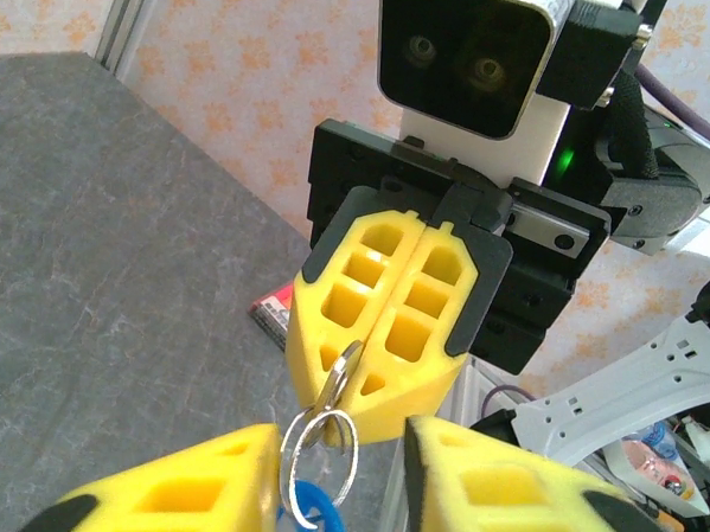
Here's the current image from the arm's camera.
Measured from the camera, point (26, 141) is 20.4 in away.
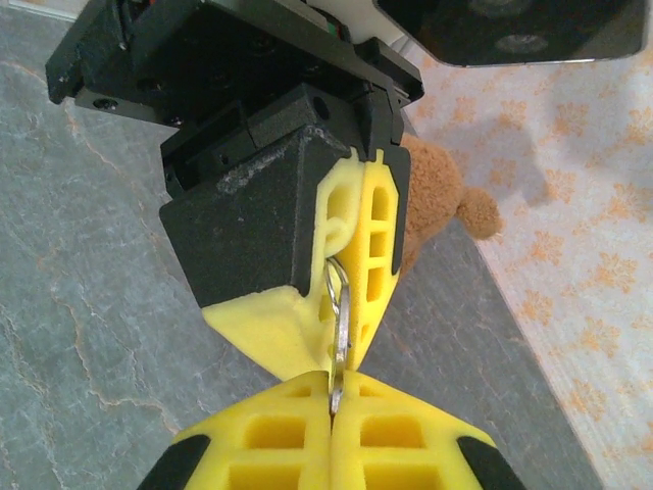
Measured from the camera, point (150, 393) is 13.6 in away.
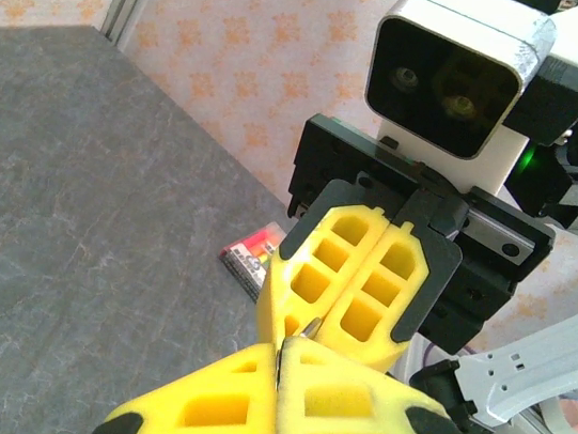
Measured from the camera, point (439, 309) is 7.0 in away.
